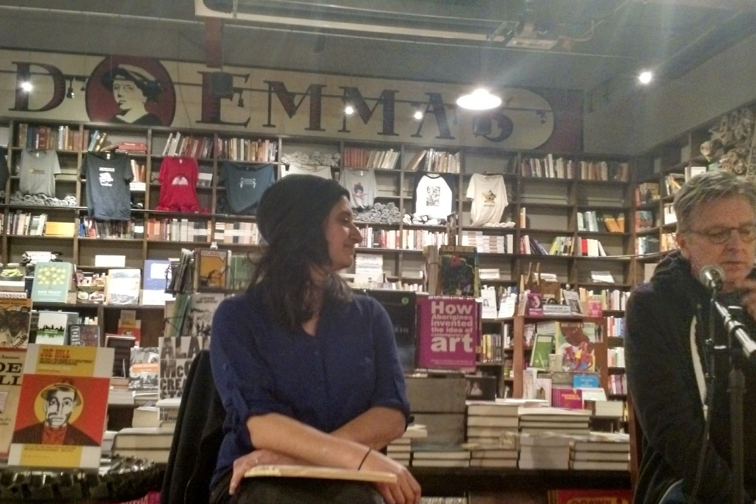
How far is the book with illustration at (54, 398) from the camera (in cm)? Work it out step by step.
Edges: (60, 345), (60, 467)
Actual size ≈ 25.2 cm
Apparent size = 467 - 345 = 122 px
Focal length ≈ 770 px
Depth = focal length × actual size / apparent size = 770 × 25.2 / 122 = 159.0 cm
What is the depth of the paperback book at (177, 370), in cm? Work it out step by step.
Edges: (179, 336), (179, 397)
Actual size ≈ 19.7 cm
Apparent size = 397 - 336 = 61 px
Depth = focal length × actual size / apparent size = 770 × 19.7 / 61 = 248.7 cm
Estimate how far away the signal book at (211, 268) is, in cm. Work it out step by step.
Edges: (212, 248), (212, 288)
Actual size ≈ 13.7 cm
Apparent size = 288 - 248 = 40 px
Depth = focal length × actual size / apparent size = 770 × 13.7 / 40 = 263.7 cm
